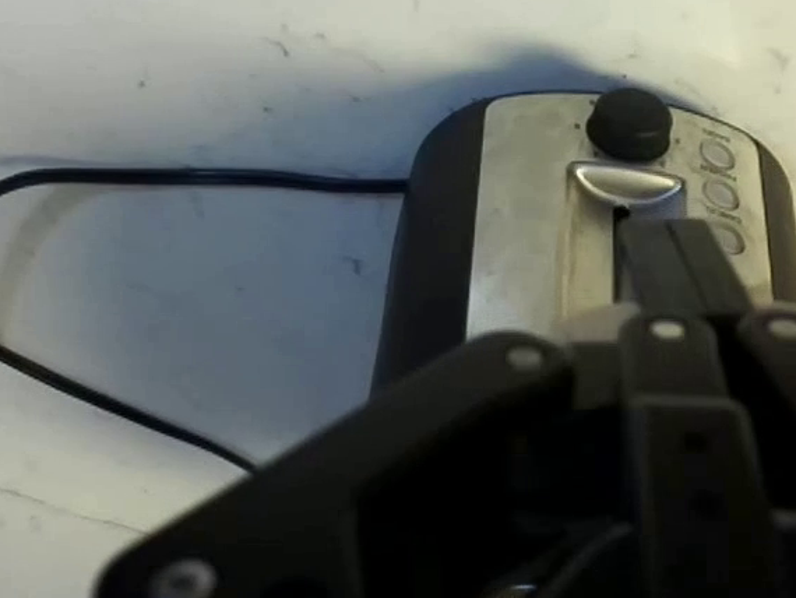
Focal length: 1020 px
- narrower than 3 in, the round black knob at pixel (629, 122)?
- Yes.
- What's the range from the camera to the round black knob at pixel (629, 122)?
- Estimated at 34.4 cm.
